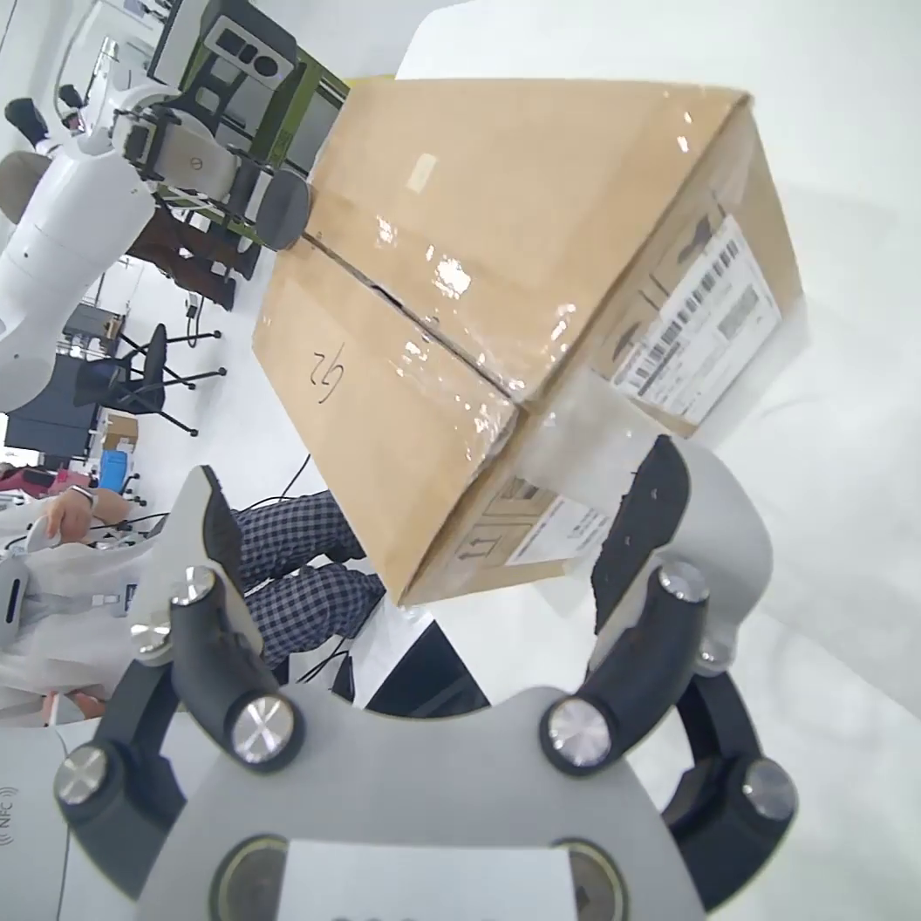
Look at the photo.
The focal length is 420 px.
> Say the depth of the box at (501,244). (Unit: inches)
approximately 7.1 in
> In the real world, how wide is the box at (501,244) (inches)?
approximately 14.5 in
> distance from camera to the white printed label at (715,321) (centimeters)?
approximately 18.8 cm
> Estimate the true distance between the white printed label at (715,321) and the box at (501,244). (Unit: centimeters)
approximately 10.8 cm
